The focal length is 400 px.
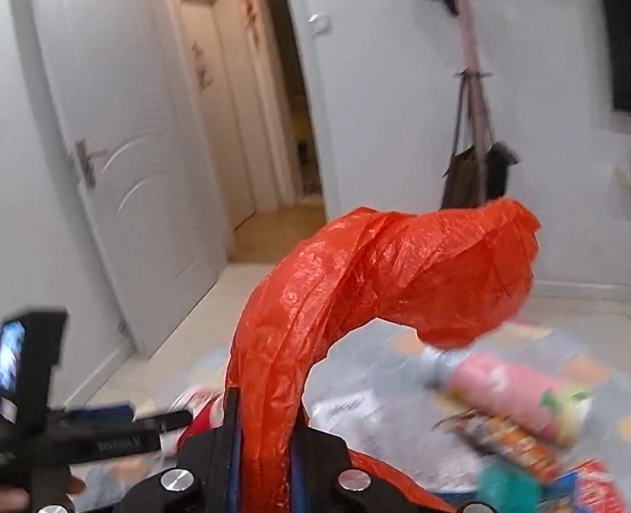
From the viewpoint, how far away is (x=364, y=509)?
0.208ft

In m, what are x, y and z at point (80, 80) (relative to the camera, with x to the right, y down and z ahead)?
(-0.923, -0.759, 1.339)

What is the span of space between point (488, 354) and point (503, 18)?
5.040ft

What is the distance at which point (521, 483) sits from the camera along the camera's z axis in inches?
8.08

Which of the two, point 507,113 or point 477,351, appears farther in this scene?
point 507,113

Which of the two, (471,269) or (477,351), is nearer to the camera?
(471,269)

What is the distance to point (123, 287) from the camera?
1622 mm

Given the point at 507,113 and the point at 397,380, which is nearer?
the point at 397,380

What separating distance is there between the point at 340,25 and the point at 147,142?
103.8 centimetres

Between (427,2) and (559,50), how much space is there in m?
0.572

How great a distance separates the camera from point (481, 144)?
4.412 ft

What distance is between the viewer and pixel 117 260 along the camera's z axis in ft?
5.221

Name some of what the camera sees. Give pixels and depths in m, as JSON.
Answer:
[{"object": "orange plastic bag", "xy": [370, 287], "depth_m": 0.109}]

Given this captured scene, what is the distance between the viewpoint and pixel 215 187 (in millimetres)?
2481

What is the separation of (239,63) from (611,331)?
10.117 ft

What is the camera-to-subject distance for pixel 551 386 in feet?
0.938

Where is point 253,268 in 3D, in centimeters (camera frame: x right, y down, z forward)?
(-37.5, 7.2, 243.6)

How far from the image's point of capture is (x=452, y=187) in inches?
54.68
